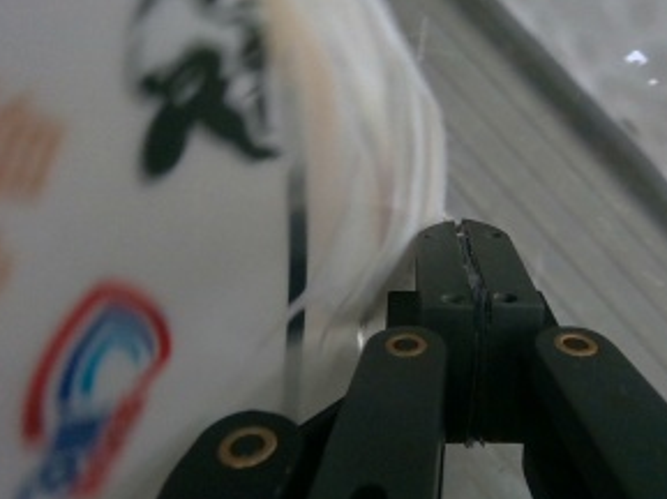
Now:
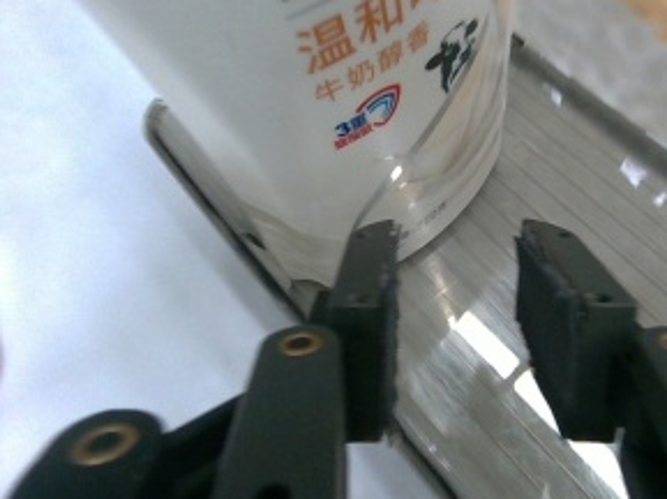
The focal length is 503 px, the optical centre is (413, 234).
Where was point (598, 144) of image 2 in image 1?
[563, 148]
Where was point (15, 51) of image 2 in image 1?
out of view
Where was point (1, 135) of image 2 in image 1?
out of view
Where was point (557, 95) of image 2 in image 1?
[509, 61]
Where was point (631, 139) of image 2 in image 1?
[607, 144]
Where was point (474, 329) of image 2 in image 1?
hidden
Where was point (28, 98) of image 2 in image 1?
out of view
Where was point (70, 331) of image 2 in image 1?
out of view
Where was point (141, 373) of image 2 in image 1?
out of view
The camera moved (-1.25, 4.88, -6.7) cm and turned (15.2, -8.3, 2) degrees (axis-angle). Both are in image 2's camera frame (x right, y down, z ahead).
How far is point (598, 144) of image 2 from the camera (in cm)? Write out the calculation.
Same point in image 1: (563, 148)
Lens distortion: small
With the camera's turn undone = (563, 148) rotated by (-15.2, 8.3, -2) degrees = (644, 275)
Parallax in y = 275 − 144 = 131 px
Pixels from centre = 275 − 234 = 41 px
Depth = (focal length × move down − pixels from centre × move ahead) ÷ parallax = (503 × 4.88 − 41 × (-6.7)) ÷ 131 = (2454.64 − (-274.7)) ÷ 131 = 2729.34 ÷ 131 = 20.8 cm
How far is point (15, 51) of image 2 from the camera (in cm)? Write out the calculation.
Same point in image 1: out of view, so can't triangulate
Depth ≈ 25.9 cm
